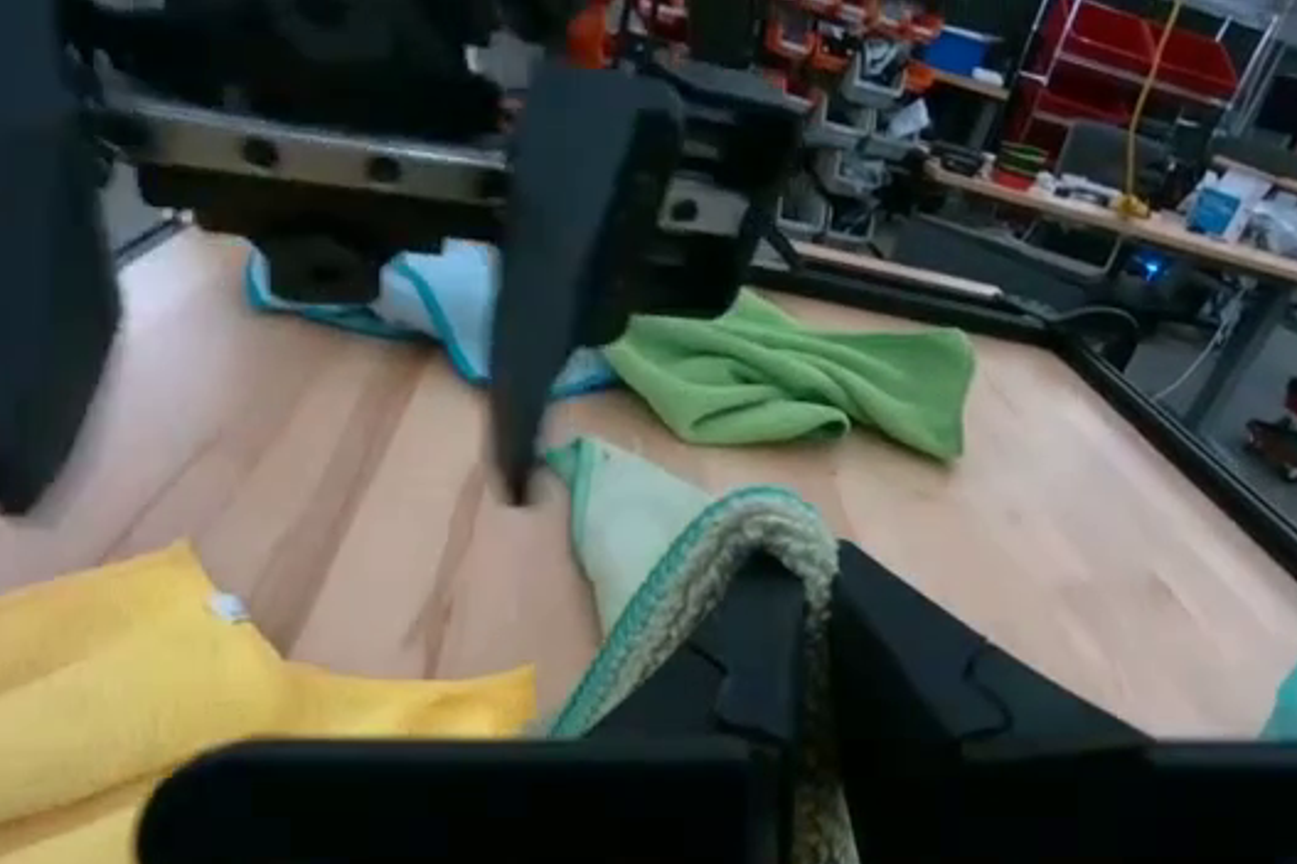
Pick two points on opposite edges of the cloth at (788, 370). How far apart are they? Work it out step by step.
Actual size ≈ 22.9 cm
Opposite edges: (608, 360), (969, 382)
Apparent size = √((969 - 608)² + (382 - 360)²) = 362 px
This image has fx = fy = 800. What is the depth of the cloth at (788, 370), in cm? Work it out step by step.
Distance from the camera = focal length · actual size / apparent size = 800 · 22.9 / 362 = 50.6 cm
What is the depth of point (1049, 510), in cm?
49.7
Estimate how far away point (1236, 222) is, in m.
2.61
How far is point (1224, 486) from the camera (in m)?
0.57
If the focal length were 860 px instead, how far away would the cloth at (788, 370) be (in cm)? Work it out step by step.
Distance from the camera = focal length · actual size / apparent size = 860 · 22.9 / 362 = 54.4 cm
